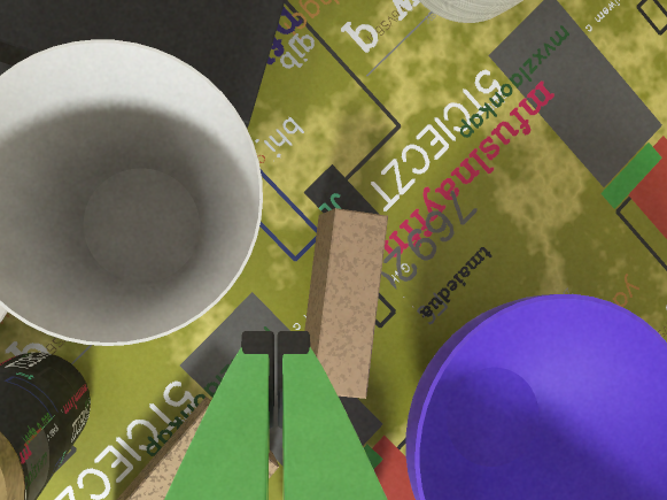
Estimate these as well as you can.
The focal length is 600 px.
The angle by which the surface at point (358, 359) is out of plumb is 90°.
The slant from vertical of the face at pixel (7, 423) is 0°.
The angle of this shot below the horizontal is 76°.
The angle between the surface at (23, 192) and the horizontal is 83°.
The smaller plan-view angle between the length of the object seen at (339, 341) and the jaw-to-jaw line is 83°.
